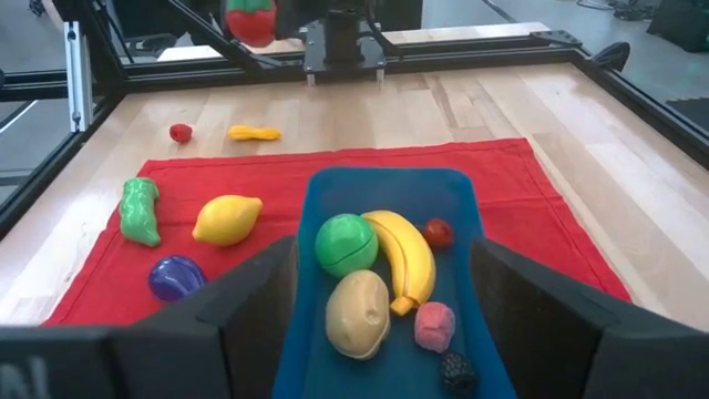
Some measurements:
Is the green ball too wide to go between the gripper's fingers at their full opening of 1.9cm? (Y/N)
Y
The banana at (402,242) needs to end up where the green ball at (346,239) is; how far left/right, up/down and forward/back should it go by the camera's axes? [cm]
4.3cm to the left, then 0.3cm up, then 1.3cm back
